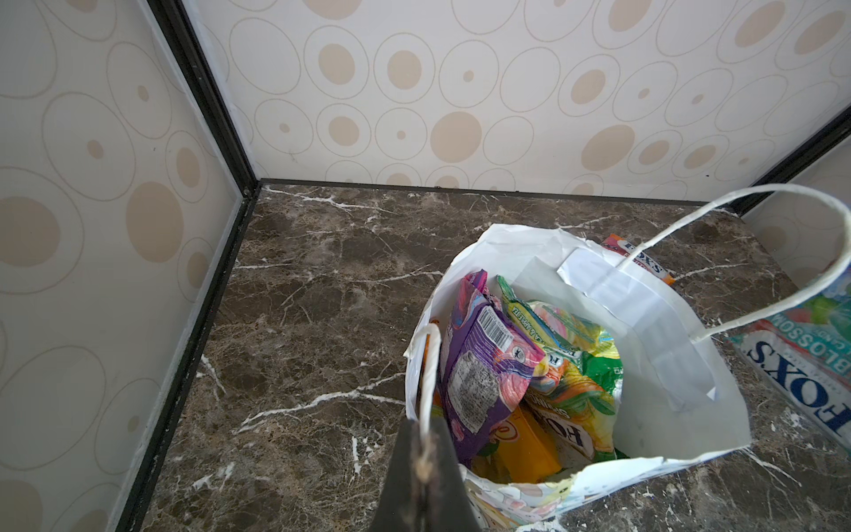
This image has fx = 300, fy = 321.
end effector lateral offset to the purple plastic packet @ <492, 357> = 6 cm to the right
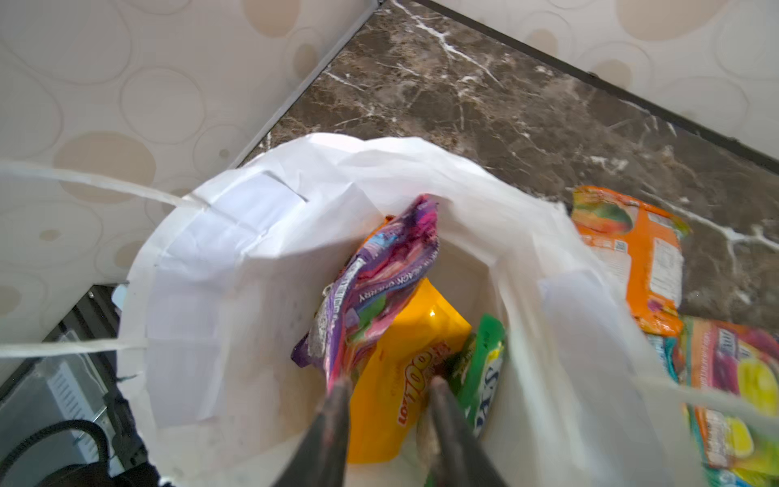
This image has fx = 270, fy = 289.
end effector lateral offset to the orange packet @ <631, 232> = 27 cm to the right
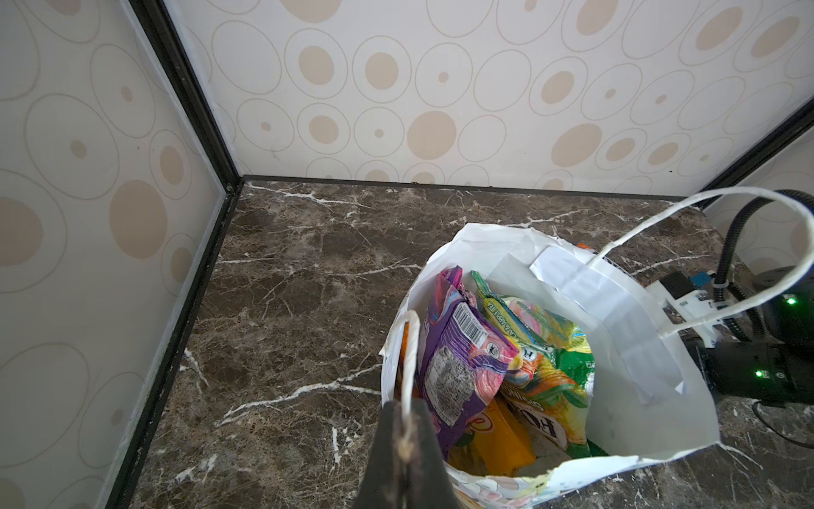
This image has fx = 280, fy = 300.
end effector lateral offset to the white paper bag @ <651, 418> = 19 cm to the right
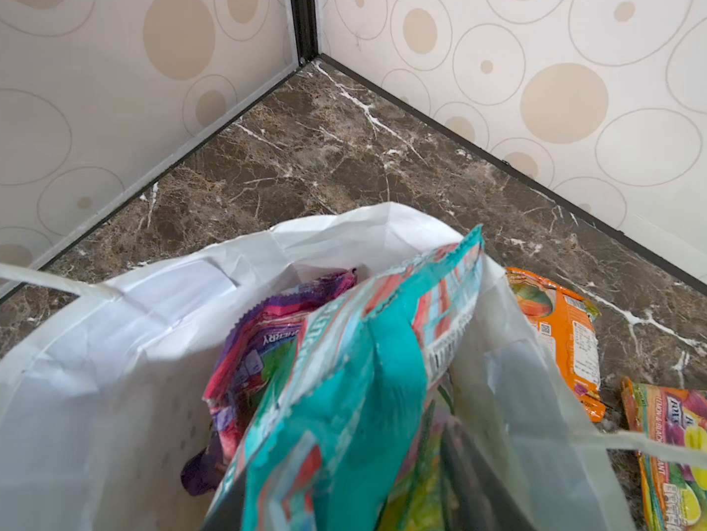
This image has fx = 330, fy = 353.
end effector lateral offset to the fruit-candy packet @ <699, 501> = 32 cm to the right
